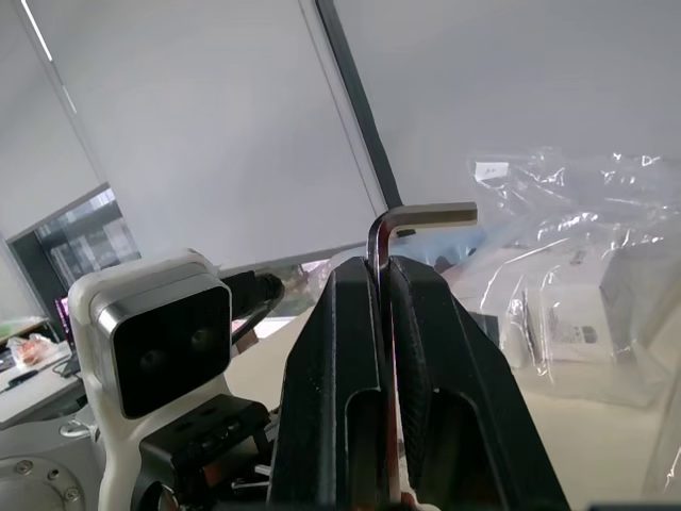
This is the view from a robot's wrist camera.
the loose hex key near (x=410, y=219) z-depth = 3.9 inches.
measured depth of the point at (x=621, y=276) = 13.2 inches.
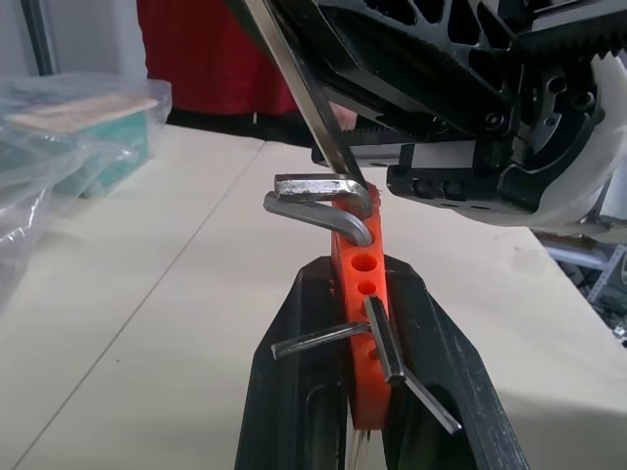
the point at (x=38, y=114) z-depth = 15.0 inches.
measured depth of the point at (x=386, y=386) = 2.5 inches.
